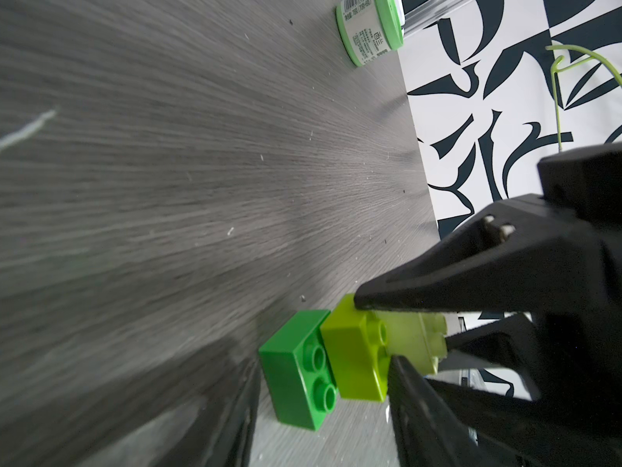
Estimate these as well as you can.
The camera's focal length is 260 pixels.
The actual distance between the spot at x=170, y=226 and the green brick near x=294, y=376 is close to 6.4 cm.
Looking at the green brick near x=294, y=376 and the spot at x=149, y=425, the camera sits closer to the spot at x=149, y=425.
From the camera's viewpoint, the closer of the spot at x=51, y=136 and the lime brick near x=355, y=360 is the spot at x=51, y=136.
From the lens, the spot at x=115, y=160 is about 7.3 cm away.
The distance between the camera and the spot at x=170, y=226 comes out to 8.4 cm.
